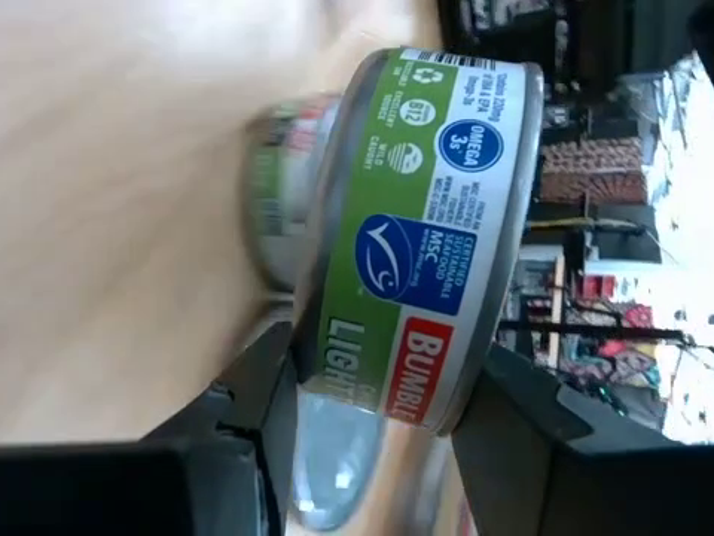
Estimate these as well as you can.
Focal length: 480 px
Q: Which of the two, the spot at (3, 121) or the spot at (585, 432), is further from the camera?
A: Comparing the spot at (585, 432) and the spot at (3, 121), the more distant object is the spot at (3, 121).
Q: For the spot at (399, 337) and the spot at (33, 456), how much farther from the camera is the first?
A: Along the viewing axis, the spot at (399, 337) lies beyond the spot at (33, 456) by 0.048 m.
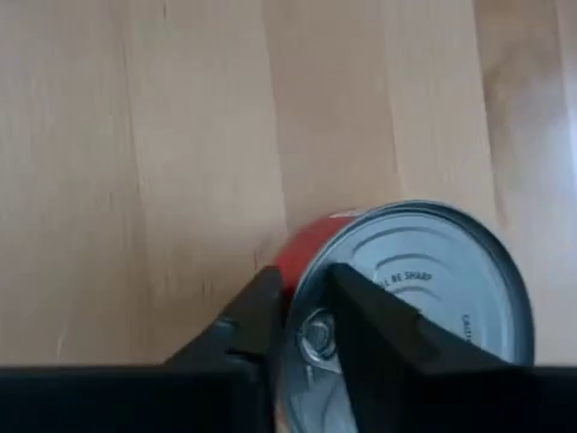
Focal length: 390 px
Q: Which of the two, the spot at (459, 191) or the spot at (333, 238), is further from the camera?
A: Comparing the spot at (333, 238) and the spot at (459, 191), the more distant object is the spot at (459, 191).
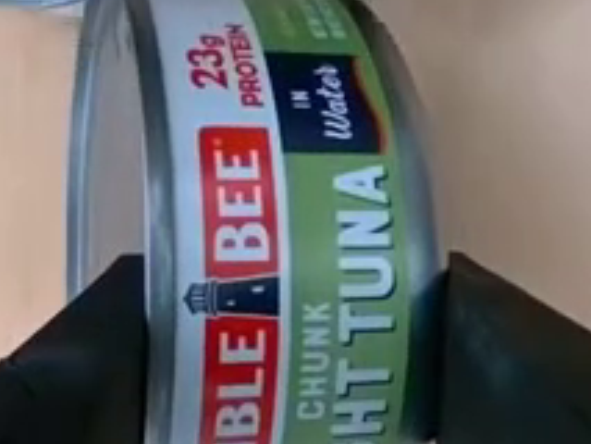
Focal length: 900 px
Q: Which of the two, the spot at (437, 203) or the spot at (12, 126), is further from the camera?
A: Comparing the spot at (12, 126) and the spot at (437, 203), the more distant object is the spot at (12, 126).
